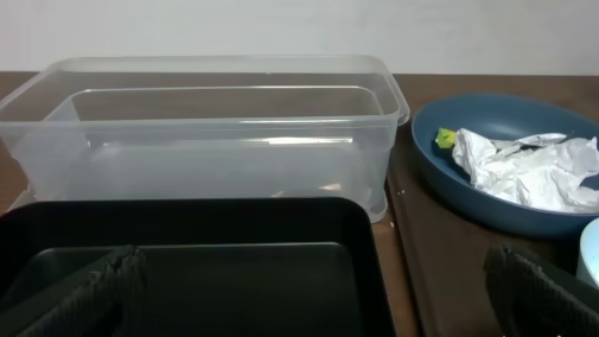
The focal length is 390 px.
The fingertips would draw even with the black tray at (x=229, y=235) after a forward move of 16.9 cm.
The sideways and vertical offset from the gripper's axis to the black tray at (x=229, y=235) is 6.8 cm left and 14.0 cm down.
